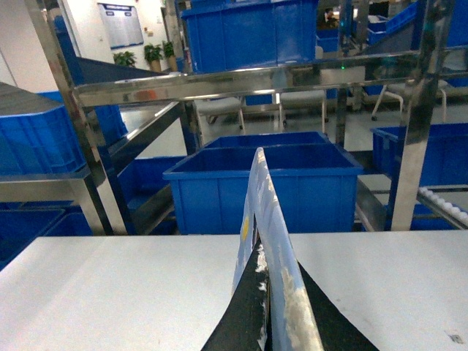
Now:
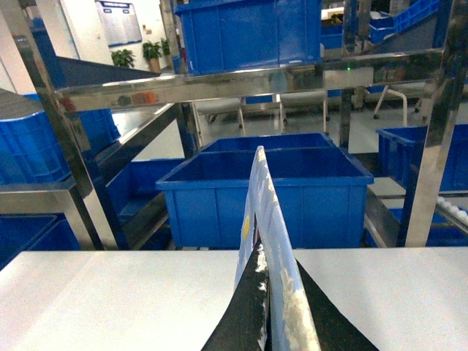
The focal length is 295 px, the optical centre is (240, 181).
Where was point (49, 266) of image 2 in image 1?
[64, 250]
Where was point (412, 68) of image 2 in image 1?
[396, 68]
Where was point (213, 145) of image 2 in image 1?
[214, 142]
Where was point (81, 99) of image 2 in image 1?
[98, 95]
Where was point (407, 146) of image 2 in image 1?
[397, 142]
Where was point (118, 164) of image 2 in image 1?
[125, 158]
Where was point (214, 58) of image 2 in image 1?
[217, 59]
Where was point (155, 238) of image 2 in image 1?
[160, 227]
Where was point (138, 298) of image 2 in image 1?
[148, 276]
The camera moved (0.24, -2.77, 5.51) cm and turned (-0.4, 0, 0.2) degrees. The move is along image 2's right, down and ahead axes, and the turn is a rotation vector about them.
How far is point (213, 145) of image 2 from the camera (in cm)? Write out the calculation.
Same point in image 1: (214, 142)
Lens distortion: small
With the camera's turn undone = (214, 142) rotated by (0.4, 0, -0.2) degrees = (214, 140)
Disparity in y = 140 - 145 = -5 px, too small to triangulate
Depth by eye: about 120.8 cm
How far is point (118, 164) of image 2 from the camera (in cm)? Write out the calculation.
Same point in image 1: (125, 158)
Lens distortion: small
With the camera's turn undone = (125, 158) rotated by (0.4, 0, -0.2) degrees = (125, 156)
Disparity in y = 156 - 164 = -8 px, too small to triangulate
Depth by eye: about 80.4 cm
